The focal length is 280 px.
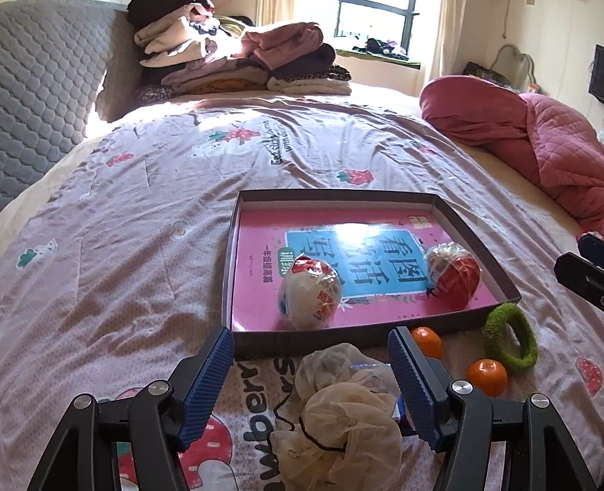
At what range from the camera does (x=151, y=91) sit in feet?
3.29

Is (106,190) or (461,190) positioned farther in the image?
(461,190)

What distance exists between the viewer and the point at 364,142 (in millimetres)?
618

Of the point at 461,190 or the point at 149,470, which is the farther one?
the point at 461,190

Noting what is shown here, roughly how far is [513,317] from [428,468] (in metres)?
0.17

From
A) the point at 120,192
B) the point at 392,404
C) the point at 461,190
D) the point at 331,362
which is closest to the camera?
the point at 392,404

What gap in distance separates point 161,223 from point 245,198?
0.12 m

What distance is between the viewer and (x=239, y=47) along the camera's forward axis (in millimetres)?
1077

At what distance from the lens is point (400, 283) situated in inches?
11.39

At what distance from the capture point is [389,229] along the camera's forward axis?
368 millimetres

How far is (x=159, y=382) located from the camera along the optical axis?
0.07 m

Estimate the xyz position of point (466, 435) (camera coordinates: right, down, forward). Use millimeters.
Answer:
(41, 47, 50)

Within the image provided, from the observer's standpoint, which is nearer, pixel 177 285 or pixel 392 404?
pixel 392 404

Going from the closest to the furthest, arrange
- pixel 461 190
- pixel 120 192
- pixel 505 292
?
pixel 505 292 < pixel 120 192 < pixel 461 190

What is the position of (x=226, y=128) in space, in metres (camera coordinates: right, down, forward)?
(-0.183, -0.282, 0.626)

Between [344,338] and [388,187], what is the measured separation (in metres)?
0.34

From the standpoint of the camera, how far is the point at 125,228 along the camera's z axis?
0.33 metres

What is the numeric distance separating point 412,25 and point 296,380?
156.38 inches

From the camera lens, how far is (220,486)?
0.13 metres

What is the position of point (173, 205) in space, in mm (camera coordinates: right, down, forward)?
(-185, -58, 376)

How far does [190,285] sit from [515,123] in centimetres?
99.1

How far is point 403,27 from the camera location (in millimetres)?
2616

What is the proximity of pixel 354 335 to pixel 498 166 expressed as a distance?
771 mm
